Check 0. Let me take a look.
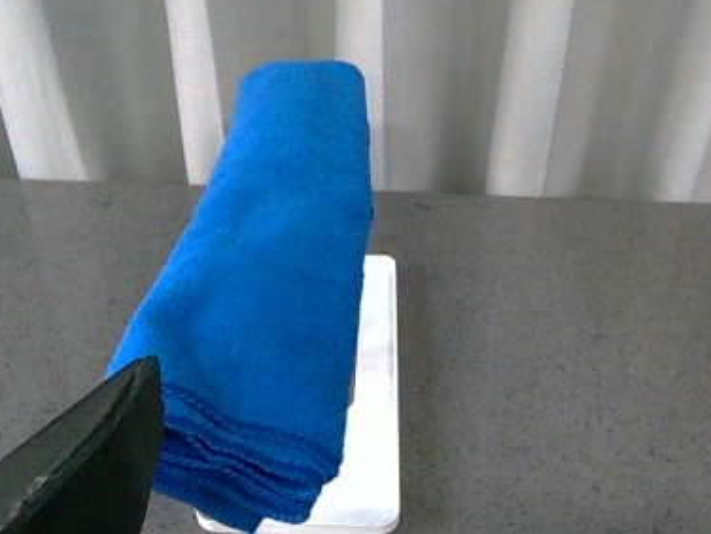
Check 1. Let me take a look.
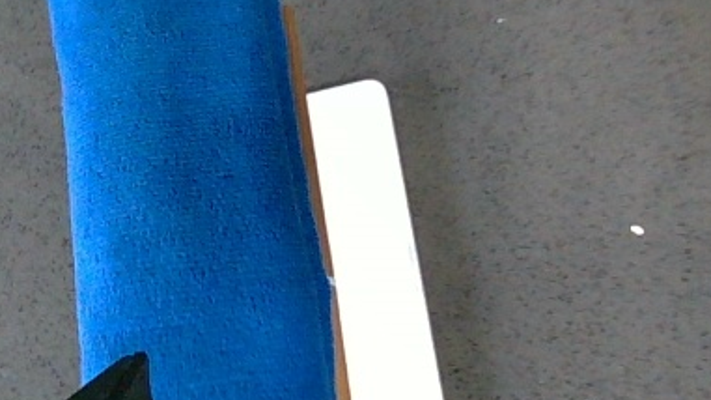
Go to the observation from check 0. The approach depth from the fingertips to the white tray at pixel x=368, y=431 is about 25.6 cm.
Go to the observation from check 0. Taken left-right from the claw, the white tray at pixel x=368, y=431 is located 2.5 cm to the left.
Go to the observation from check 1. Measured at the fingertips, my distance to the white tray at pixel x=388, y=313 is 28.9 cm.
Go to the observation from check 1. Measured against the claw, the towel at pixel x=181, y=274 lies left.
